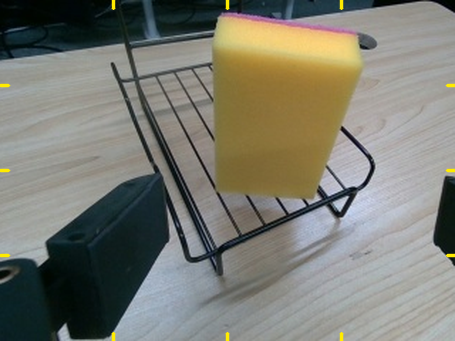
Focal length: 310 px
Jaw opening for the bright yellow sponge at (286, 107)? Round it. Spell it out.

seven centimetres

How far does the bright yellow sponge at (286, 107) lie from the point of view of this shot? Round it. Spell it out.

sixteen centimetres

